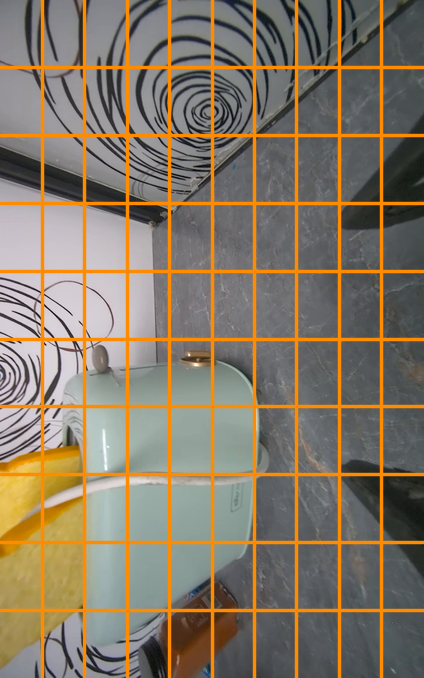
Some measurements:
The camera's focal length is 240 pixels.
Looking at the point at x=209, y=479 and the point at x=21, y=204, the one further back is the point at x=21, y=204.
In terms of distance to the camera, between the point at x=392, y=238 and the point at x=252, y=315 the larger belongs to the point at x=252, y=315.
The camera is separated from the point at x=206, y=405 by 210 mm.
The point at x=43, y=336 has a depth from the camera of 393 mm.
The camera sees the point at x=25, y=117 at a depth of 298 mm.
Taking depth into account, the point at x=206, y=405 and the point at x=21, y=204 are 432 mm apart.
